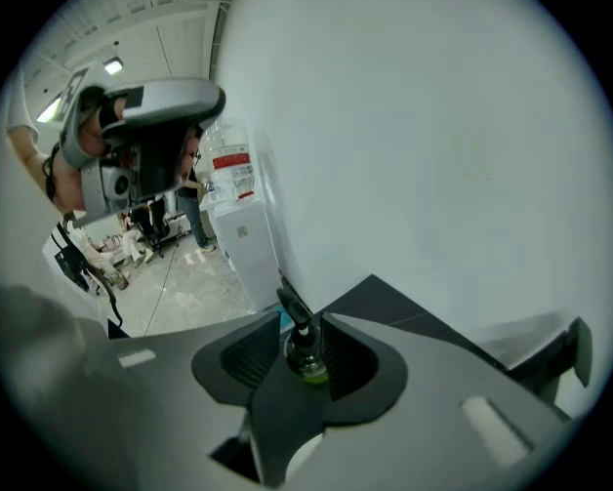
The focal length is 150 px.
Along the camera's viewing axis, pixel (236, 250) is 0.860 meters out.
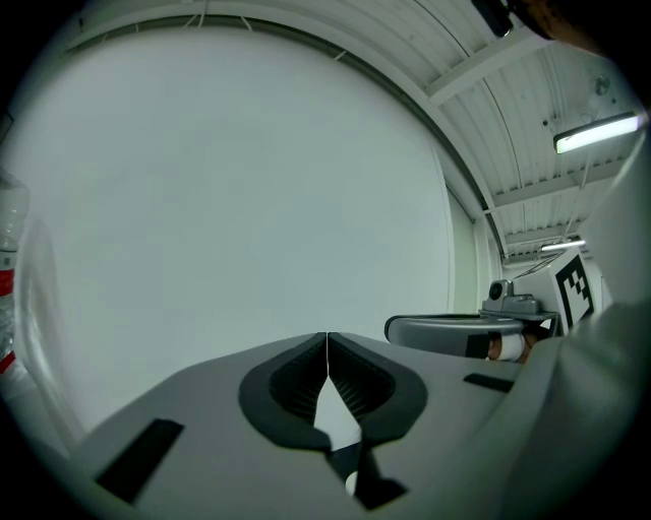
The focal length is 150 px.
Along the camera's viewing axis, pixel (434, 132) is 1.105 meters out.
